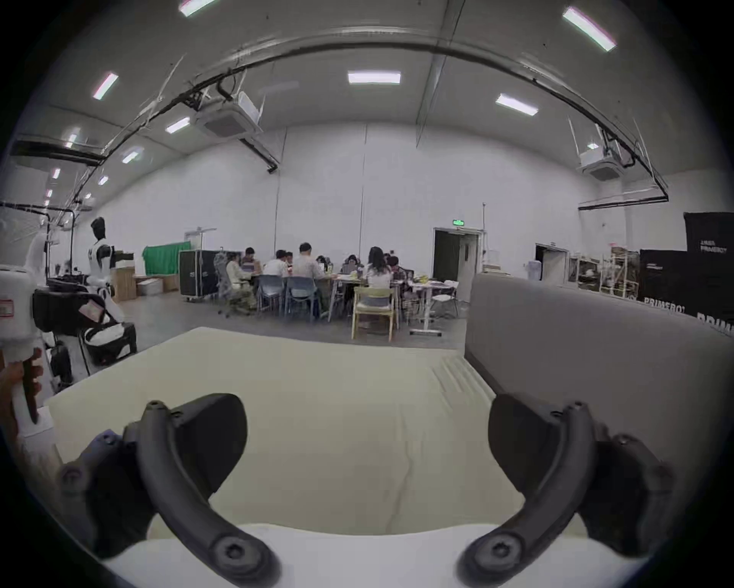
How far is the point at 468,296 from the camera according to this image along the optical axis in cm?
649.7

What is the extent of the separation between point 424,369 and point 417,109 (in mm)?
6773

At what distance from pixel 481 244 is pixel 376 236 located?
318.3cm

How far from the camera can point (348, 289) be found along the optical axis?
4613 millimetres

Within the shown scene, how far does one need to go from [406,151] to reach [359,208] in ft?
7.691

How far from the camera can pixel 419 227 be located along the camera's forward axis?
5.877 m

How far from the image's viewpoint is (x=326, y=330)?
3278mm

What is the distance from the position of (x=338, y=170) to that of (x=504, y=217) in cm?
529.1

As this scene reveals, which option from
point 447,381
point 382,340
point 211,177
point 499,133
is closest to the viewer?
point 447,381

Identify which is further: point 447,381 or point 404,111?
point 404,111

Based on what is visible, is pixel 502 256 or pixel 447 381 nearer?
pixel 447 381

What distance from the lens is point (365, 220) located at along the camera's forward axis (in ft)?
19.402

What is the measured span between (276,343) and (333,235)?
5107 mm

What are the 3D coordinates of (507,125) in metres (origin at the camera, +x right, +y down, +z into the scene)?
(4.255, -5.096, 4.341)

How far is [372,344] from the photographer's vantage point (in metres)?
2.800

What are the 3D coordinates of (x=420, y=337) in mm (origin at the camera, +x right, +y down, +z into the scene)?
(800, 639, 3150)

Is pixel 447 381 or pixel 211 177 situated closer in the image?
pixel 447 381

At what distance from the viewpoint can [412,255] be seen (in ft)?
19.677

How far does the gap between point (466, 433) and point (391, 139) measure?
7.151 meters

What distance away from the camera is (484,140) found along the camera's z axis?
5304mm

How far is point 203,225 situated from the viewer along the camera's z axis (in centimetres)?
613.9

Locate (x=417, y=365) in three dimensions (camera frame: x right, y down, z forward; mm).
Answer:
(277, 386, 1125)

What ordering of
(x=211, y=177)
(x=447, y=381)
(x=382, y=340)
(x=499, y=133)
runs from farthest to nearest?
(x=211, y=177)
(x=499, y=133)
(x=382, y=340)
(x=447, y=381)
